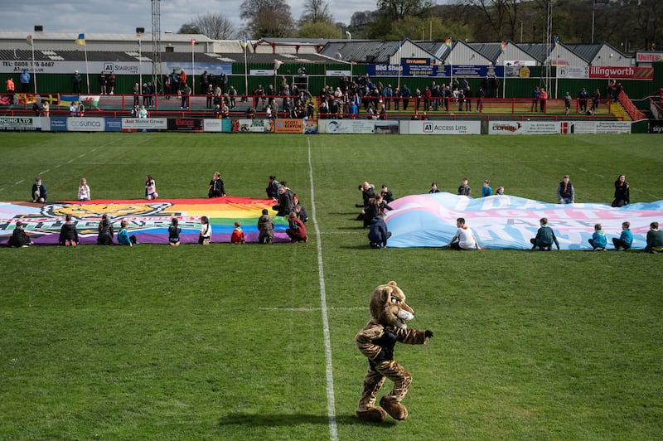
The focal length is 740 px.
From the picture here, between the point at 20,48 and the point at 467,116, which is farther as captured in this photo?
the point at 20,48

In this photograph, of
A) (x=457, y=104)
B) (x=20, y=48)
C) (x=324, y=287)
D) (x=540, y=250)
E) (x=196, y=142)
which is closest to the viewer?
(x=324, y=287)

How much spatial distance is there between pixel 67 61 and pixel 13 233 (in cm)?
4546

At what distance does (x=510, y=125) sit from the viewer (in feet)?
166

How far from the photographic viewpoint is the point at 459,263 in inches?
759

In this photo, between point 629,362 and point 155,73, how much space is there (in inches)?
1947

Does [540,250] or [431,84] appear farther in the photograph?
[431,84]

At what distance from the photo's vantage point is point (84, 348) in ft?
43.0

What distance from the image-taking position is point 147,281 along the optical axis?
57.5 ft

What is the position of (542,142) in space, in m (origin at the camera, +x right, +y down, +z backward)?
(13.10, -4.81, -46.09)

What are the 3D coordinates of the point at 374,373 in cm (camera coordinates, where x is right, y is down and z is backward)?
(58, 208, -1011)

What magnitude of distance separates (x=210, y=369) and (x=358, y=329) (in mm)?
3137

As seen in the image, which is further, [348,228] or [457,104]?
[457,104]

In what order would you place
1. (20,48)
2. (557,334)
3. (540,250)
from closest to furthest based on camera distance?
(557,334)
(540,250)
(20,48)

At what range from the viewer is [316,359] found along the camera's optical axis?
41.3 feet

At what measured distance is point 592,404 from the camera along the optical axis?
430 inches

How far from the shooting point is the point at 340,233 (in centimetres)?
2341

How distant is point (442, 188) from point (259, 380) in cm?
2067

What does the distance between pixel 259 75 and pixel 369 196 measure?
39.8 m

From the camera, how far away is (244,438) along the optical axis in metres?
9.80

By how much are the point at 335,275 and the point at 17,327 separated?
23.9 ft

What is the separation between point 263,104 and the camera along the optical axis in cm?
5344

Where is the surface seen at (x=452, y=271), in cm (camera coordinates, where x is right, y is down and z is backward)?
(302, 127, -1844)
